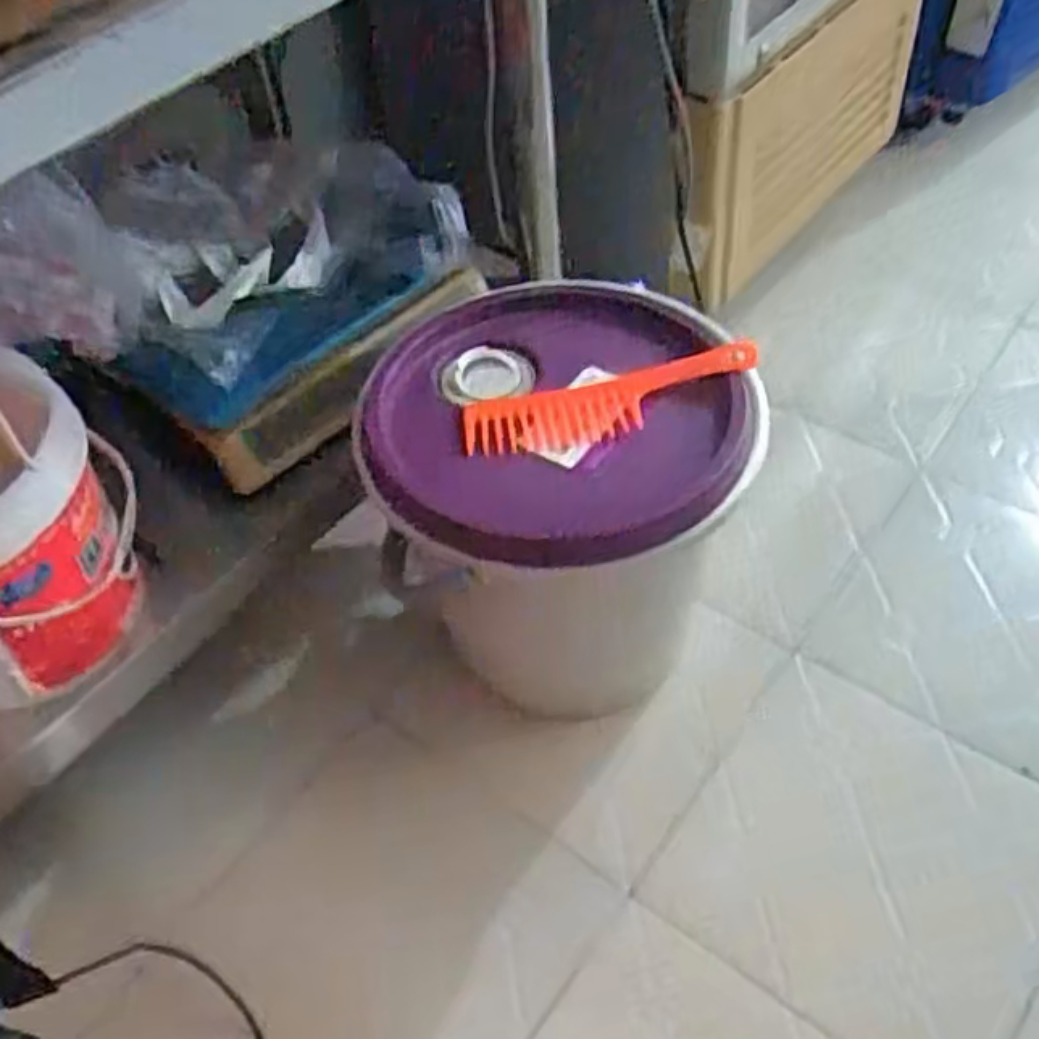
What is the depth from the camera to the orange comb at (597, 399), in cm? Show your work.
Opposite edges: (462, 438), (756, 368)
True size parallel to the image plane ≈ 23.6 cm
Size in pixels = √((756 − 462)² + (438 − 368)²) = 302 px
Focal length ≈ 1010 px
Depth = focal length × true size / size in pixels = 1010 × 23.6 / 302 = 78.9 cm
